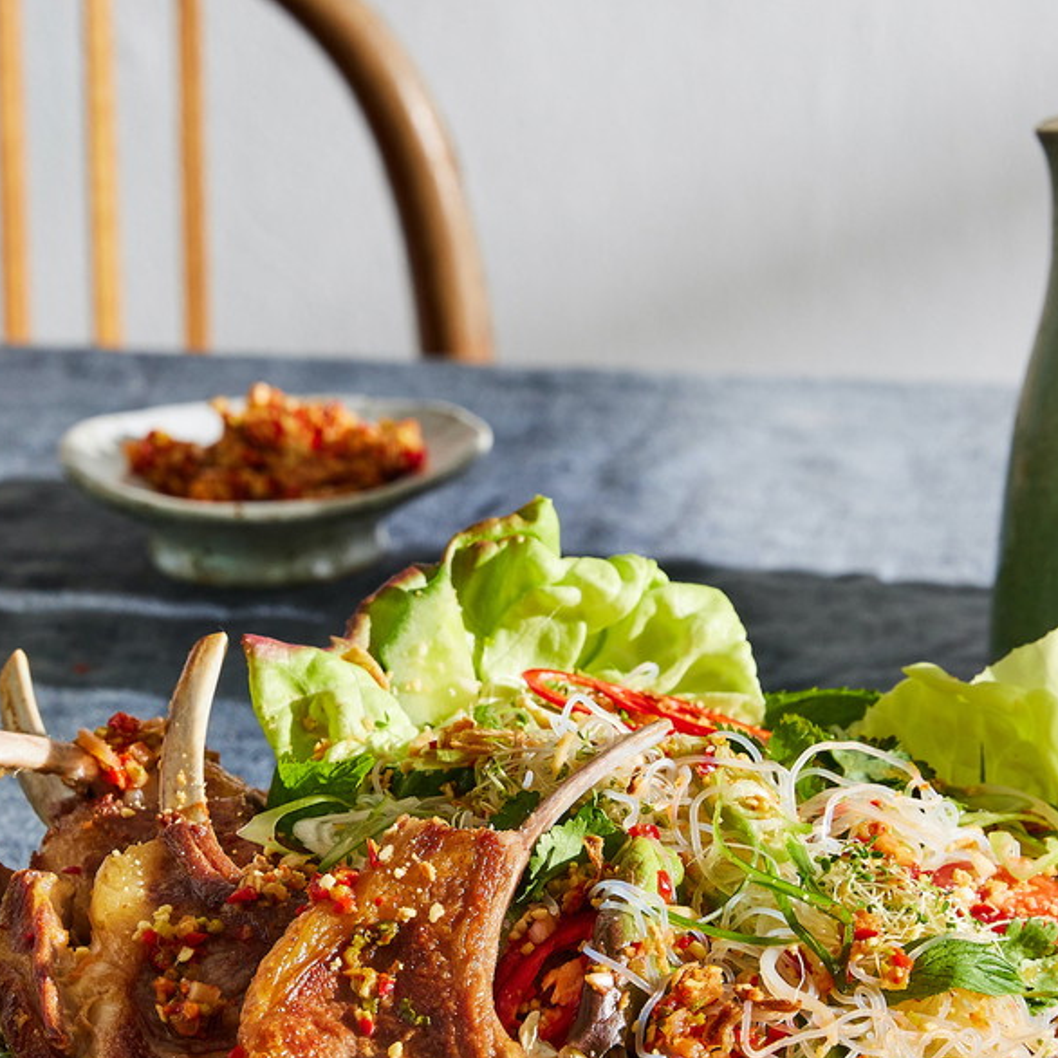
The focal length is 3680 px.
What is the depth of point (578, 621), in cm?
89.8
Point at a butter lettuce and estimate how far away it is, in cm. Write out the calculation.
Position in the image: (495, 641)
Edge pixels: (248, 686), (733, 607)
Size in the image = √((733 − 248)² + (686 − 607)²) = 491 px
Actual size ≈ 11.9 cm
Depth = focal length × actual size / size in the image = 3680 × 11.9 / 491 = 89.2 cm
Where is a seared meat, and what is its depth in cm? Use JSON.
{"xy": [177, 948], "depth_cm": 77.2}
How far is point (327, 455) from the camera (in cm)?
118.6
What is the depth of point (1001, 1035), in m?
0.765
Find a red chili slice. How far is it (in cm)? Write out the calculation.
Position in the image: (640, 705)
Edge pixels: (519, 679), (768, 733)
Size in the image = √((768 − 519)² + (733 − 679)²) = 255 px
Actual size ≈ 5.9 cm
Depth = focal length × actual size / size in the image = 3680 × 5.9 / 255 = 85.1 cm
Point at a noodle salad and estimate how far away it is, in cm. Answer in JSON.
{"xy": [764, 867], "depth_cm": 78.0}
